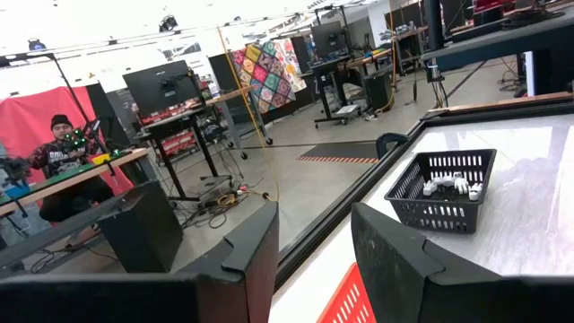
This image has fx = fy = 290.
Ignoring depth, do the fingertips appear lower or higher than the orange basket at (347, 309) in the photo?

In the photo, the fingertips appear higher than the orange basket at (347, 309).

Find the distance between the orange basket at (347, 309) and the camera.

That's 25.5 centimeters.

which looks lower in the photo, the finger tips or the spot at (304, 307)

The spot at (304, 307) is lower in the photo.

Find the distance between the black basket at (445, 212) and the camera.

That's 34.3 centimeters.

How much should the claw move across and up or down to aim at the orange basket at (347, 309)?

Shift it 4.1 centimeters to the right and 15.1 centimeters down.

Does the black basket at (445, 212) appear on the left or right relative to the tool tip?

Going by the photo, right.

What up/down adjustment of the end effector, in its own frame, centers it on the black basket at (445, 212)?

For the arm to point straight at the black basket at (445, 212), its up/down shift in the gripper's frame is 11.5 centimeters down.

